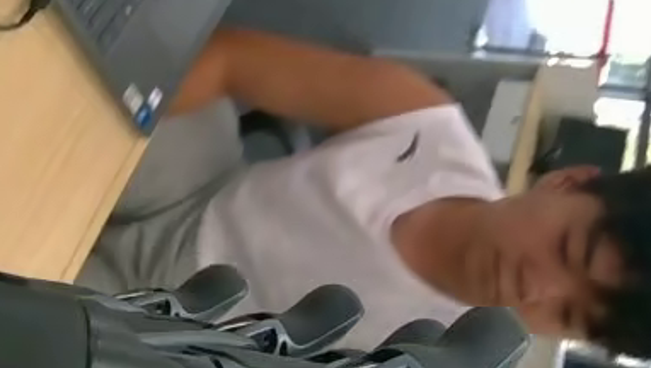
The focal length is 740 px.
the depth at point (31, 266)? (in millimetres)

~570 millimetres

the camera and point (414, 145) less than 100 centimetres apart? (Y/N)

Y

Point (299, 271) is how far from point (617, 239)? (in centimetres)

~36.0 centimetres

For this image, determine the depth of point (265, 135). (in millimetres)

~1093 millimetres

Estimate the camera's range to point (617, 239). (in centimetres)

~65.9 centimetres

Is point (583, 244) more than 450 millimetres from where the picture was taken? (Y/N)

Y

